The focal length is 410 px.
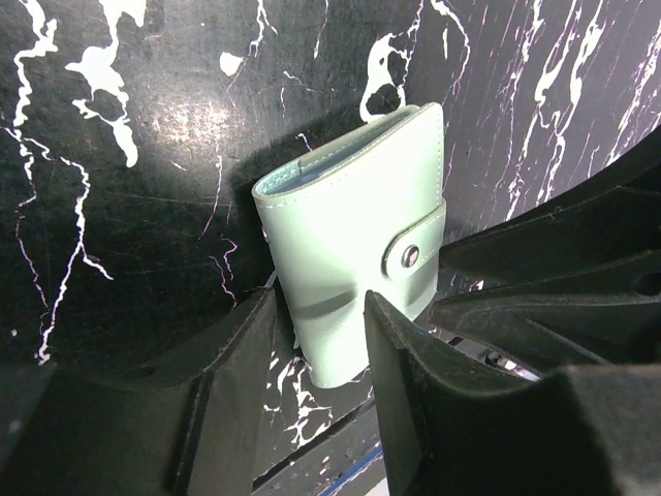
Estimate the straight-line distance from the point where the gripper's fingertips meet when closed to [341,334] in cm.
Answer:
2.1

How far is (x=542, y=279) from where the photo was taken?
0.154 m

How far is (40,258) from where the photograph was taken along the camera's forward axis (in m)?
0.095

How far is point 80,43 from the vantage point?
8.2cm

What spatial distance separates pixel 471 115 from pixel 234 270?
130 millimetres

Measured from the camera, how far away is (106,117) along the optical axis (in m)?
0.091

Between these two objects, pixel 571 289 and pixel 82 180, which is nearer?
pixel 82 180

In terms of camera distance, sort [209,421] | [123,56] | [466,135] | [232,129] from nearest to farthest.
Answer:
[209,421] → [123,56] → [232,129] → [466,135]

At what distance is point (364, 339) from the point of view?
0.575 feet

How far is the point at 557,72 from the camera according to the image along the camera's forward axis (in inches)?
8.70

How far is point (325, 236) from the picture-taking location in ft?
0.422

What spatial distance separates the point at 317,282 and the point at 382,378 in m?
0.045

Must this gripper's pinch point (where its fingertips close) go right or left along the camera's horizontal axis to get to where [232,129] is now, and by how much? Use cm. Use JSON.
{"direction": "left", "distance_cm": 2.3}

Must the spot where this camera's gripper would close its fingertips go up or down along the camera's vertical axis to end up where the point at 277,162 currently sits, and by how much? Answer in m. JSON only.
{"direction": "up", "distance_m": 0.046}

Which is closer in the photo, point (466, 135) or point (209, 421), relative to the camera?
point (209, 421)

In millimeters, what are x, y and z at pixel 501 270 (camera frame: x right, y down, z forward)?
(82, 9, 185)

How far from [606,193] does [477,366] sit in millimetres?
121

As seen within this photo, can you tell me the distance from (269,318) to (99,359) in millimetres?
50

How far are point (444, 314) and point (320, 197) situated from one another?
86 mm

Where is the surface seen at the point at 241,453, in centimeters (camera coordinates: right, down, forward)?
(-1.7, 4.3, 8.5)

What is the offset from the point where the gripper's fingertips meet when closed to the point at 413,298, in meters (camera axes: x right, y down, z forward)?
(0.044, 0.004, 0.041)

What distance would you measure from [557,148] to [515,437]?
281 millimetres

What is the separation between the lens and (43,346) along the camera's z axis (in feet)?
0.344

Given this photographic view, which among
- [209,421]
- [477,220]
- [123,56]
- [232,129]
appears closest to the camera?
[209,421]

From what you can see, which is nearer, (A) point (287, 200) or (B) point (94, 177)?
(B) point (94, 177)

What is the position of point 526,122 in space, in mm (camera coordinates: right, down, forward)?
(113, -71, 223)

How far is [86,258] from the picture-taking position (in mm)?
102
